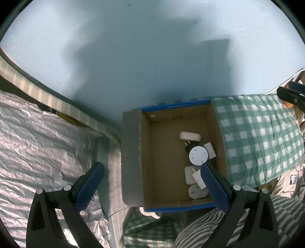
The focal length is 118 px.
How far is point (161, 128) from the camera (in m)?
0.442
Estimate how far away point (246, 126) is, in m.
0.355
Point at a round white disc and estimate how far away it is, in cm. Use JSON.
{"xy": [198, 155], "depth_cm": 31.3}
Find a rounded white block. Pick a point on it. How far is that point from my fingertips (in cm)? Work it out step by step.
Where the fingertips would meet: pixel (151, 160), depth ≈ 13.1 cm
Rounded white block: pixel (189, 136), depth ≈ 36.8 cm
Forward = object depth - fingertip depth = 36.8 - 13.1 = 23.7 cm
Right of the fingertips ≈ 12.5 cm
Down from the fingertips ≈ -1.4 cm
Straight-line distance = √(forward² + right² + down²) = √(23.7² + 12.5² + (-1.4)²) = 26.8 cm
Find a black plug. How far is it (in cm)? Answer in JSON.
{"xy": [187, 147], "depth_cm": 35.5}
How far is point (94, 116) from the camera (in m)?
0.531
